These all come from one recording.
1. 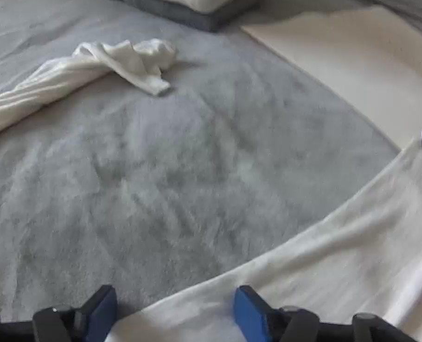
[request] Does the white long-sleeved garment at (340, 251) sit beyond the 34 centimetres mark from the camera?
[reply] no
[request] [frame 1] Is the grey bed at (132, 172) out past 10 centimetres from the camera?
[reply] yes
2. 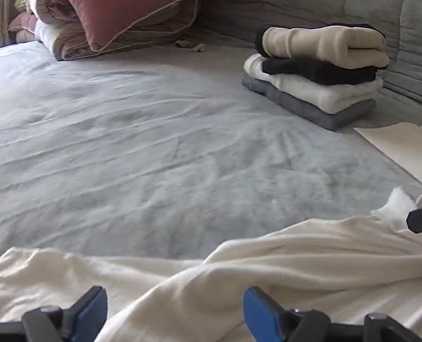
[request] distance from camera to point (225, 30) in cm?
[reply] 103.5
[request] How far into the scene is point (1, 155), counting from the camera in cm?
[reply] 37.8
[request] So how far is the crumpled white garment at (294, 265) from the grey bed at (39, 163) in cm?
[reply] 29.9
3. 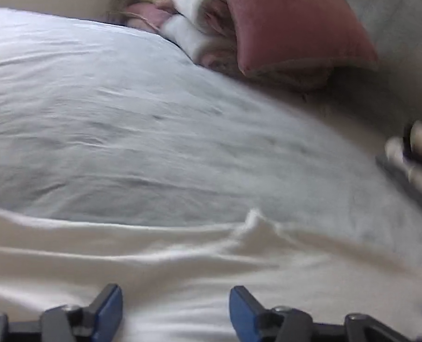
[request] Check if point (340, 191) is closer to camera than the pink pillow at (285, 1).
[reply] yes
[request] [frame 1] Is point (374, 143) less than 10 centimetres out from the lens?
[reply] no
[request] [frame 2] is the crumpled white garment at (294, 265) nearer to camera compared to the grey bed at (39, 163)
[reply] yes
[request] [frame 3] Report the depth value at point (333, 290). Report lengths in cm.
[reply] 22.6
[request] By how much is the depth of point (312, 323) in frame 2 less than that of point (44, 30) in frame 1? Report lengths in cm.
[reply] 26.7
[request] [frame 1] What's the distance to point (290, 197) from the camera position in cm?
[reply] 21.0
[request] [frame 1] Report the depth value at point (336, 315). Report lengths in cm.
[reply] 15.6
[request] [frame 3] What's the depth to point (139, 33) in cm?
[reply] 133.9
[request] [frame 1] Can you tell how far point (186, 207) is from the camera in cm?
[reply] 19.6
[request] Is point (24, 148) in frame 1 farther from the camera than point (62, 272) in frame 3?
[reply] yes
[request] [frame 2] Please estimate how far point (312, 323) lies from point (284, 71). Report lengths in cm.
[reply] 47.5
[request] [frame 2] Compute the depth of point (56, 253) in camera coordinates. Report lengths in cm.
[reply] 22.8
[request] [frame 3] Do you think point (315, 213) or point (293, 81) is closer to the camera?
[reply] point (315, 213)
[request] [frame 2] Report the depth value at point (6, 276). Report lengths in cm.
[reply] 20.4
